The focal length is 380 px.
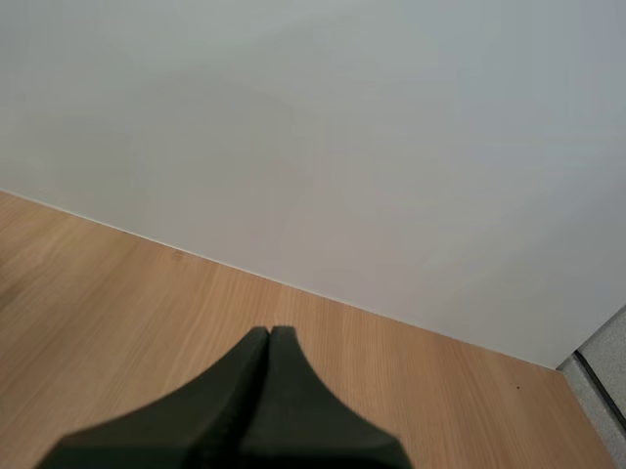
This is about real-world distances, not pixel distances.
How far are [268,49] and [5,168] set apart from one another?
33.4 centimetres

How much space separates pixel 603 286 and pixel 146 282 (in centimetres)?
53.2

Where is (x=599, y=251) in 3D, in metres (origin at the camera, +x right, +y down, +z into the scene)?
(0.320, 0.015, 0.424)

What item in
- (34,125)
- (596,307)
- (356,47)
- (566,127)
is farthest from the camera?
(596,307)

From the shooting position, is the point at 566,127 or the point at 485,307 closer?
the point at 566,127

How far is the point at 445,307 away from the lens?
48.4cm

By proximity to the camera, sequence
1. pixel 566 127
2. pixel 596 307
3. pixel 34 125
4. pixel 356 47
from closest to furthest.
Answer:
pixel 356 47
pixel 566 127
pixel 34 125
pixel 596 307

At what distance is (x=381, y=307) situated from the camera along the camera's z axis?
49.3 centimetres

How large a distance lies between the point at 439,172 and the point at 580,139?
132mm

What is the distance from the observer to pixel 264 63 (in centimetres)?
34.2

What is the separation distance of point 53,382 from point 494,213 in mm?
437

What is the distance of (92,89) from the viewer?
1.205 feet

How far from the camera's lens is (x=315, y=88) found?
0.351 m

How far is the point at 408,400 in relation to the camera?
40.3cm

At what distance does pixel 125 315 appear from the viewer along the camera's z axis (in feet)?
1.202

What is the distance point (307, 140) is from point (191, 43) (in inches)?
5.34

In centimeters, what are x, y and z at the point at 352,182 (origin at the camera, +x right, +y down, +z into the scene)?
(3.9, -5.9, 40.0)

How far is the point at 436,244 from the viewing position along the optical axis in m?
0.434

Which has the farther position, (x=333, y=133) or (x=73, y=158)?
(x=73, y=158)

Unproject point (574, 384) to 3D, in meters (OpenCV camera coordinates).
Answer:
(0.352, 0.199, 0.510)

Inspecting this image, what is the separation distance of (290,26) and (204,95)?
0.339ft

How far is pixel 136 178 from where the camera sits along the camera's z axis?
1.371 ft

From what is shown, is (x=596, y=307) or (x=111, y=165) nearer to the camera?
(x=111, y=165)
